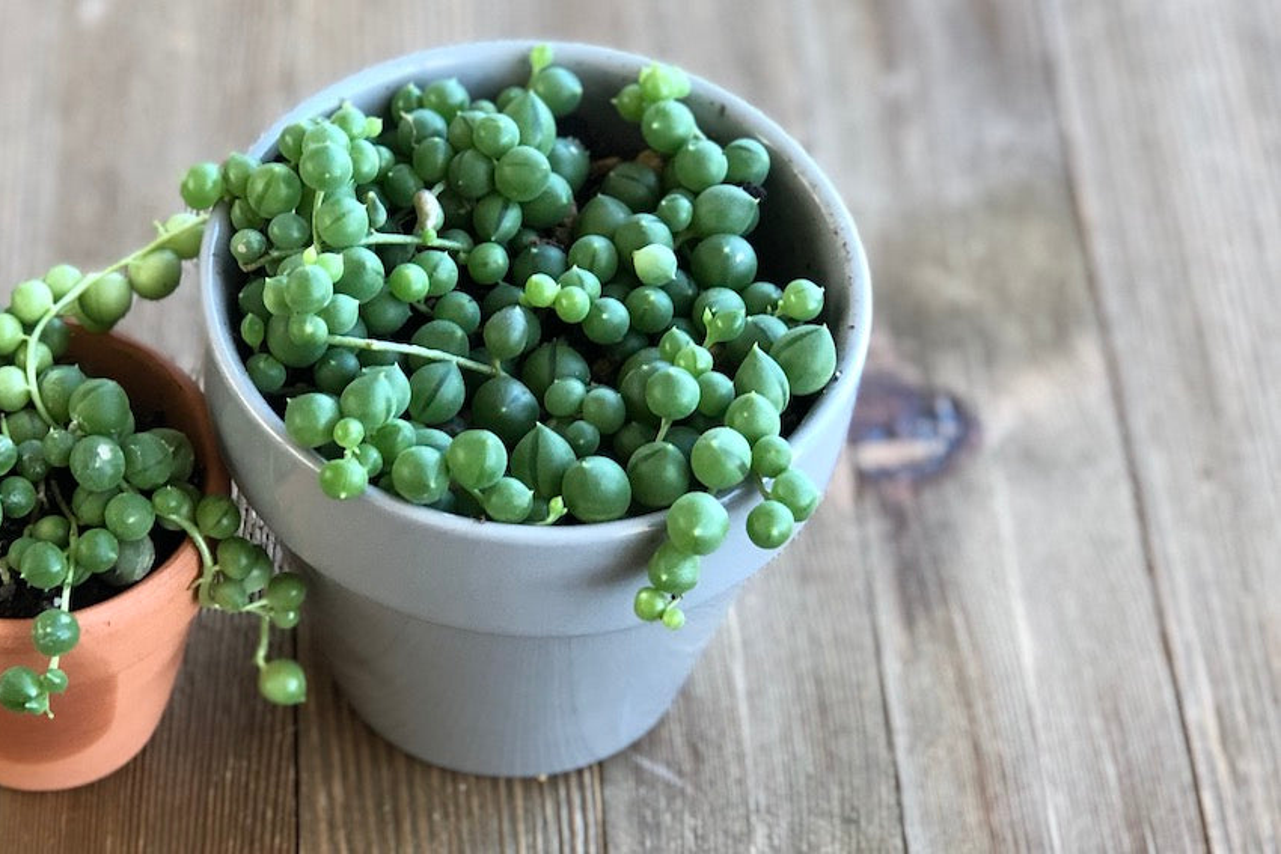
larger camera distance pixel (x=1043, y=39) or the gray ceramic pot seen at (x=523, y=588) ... pixel (x=1043, y=39)
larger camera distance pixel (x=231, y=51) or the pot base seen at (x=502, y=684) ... pixel (x=231, y=51)
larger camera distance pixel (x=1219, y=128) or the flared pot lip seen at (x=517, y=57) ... pixel (x=1219, y=128)
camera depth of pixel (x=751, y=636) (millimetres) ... 515
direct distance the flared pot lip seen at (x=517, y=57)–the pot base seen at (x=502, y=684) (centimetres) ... 10
